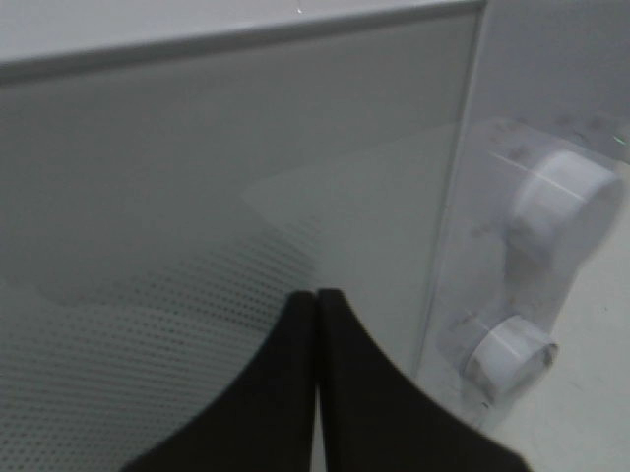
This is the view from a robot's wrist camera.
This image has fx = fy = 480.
- What distance is there between the spot at column 567, row 335 and the spot at column 605, row 253 (mm)? Leave out the unit.
= 117
- Compare the depth of the spot at column 567, row 335 and the spot at column 605, row 253. Which is farther?
= spot at column 605, row 253
- Does the spot at column 324, row 312 appear deeper in the image than the spot at column 610, row 281?
= No.
